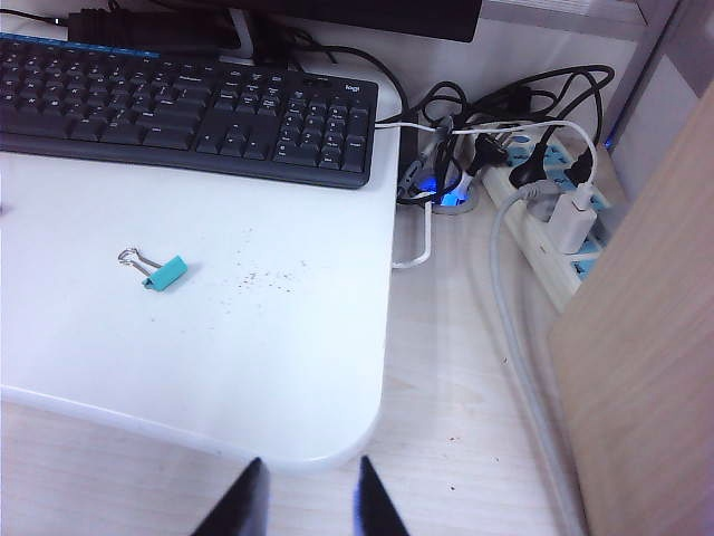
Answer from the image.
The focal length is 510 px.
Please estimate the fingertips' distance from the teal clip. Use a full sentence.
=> Measured at the fingertips, my distance to the teal clip is 0.273 metres.
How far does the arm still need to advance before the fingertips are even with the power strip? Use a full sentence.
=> The remaining forward travel before the fingers are even with the power strip is 0.306 metres.
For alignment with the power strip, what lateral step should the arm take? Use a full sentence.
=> Relative to the jaws, the side-to-side position of the power strip is 0.170 metres to the right.
